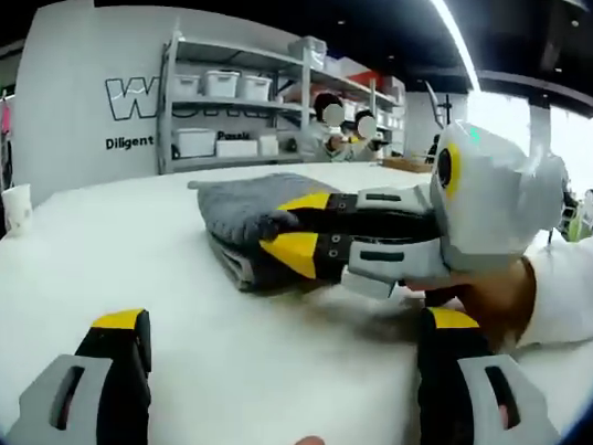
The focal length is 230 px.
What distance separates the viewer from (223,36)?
2.070 metres

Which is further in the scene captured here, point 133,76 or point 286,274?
point 133,76

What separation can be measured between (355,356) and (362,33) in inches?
156.88

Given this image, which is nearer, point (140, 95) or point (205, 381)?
point (205, 381)

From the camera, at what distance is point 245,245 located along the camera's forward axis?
188mm

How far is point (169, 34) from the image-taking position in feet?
5.398

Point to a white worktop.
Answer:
(80, 276)

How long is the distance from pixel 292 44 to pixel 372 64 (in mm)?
2345

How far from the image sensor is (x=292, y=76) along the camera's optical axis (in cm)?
287.1

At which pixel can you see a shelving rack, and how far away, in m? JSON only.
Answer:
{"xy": [234, 99], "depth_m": 1.853}

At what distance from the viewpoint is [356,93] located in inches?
137.13

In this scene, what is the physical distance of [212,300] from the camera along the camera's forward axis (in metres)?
0.173

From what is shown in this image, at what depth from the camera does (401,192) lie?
0.541 ft

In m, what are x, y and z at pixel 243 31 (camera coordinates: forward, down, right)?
(2.206, -2.439, -0.644)

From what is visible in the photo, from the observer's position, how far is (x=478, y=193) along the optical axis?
0.086 metres

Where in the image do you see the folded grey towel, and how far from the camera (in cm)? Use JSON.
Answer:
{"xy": [245, 204], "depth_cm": 23.6}

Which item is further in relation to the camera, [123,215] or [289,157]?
[289,157]

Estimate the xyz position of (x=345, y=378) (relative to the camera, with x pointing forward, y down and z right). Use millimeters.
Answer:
(112, 90, 29)

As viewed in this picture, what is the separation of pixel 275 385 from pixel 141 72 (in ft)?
8.910

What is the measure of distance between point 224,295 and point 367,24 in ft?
12.207
